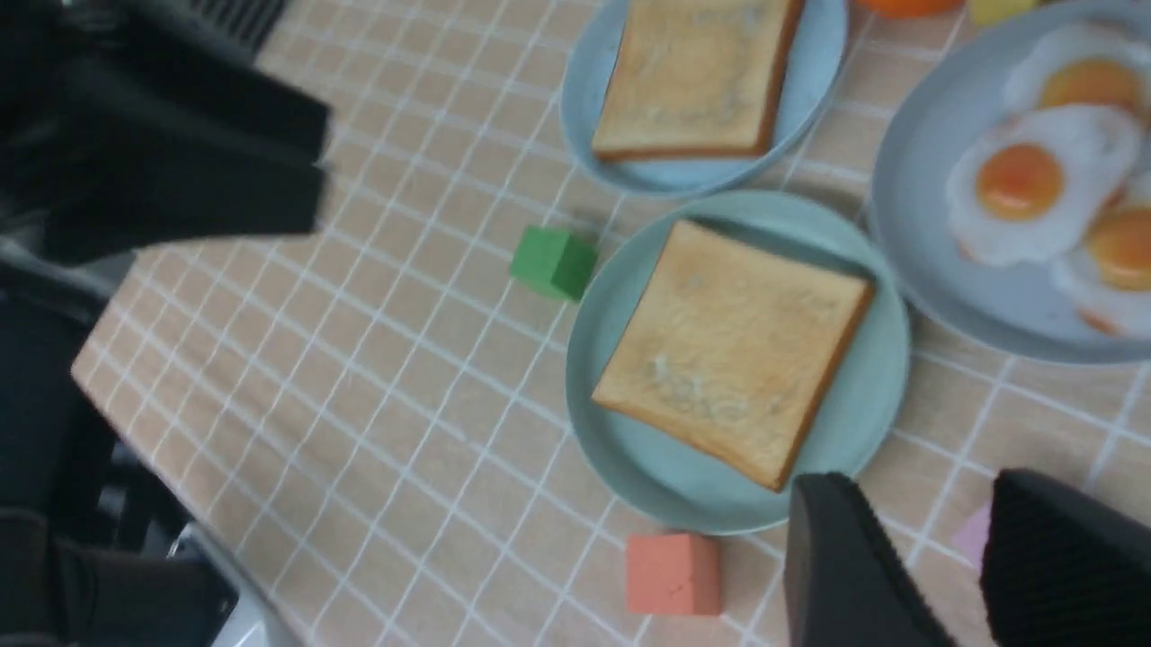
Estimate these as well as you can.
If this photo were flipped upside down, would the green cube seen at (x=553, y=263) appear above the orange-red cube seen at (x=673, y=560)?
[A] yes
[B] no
B
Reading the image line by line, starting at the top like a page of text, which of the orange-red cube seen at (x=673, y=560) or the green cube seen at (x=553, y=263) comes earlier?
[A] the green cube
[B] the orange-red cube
A
